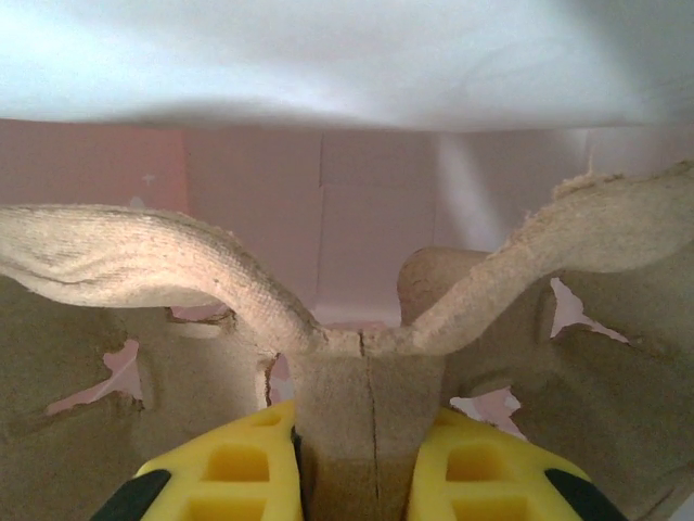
> Do you think pixel x=471, y=310 or pixel x=566, y=385 is closer to the camera?
It looks like pixel x=471, y=310 is nearer.
> Estimate how far pixel x=471, y=310 lies from pixel x=566, y=385 in the physical scene. Round it.
Somewhere around 6 cm.
> Looking from the camera, how much further away is pixel x=625, y=422 than the brown pulp cup carrier at x=163, y=261? Round it.
It's 3 cm farther away.
